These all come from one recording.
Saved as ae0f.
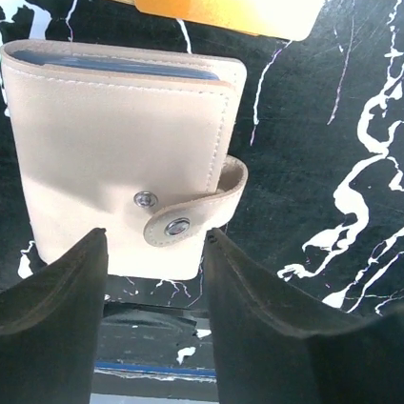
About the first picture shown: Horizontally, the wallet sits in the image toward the left.
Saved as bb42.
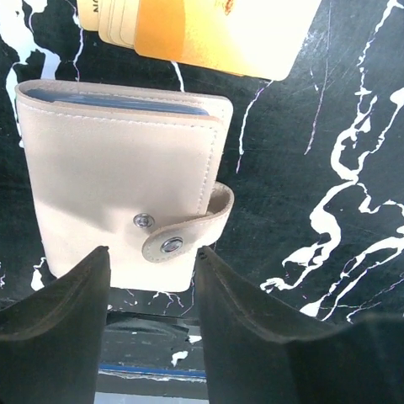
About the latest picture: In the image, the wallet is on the left.
